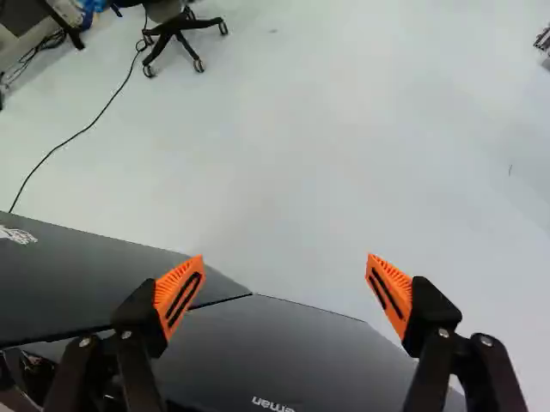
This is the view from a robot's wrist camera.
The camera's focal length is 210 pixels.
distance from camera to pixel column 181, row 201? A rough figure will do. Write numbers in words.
One hundred nine centimetres.
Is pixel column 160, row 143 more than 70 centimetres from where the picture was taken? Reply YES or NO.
YES.
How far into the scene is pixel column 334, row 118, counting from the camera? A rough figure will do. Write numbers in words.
One hundred thirteen centimetres.
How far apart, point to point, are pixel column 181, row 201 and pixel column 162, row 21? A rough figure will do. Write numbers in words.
One hundred twenty-six centimetres.
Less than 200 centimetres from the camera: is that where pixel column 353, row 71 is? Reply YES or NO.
YES.
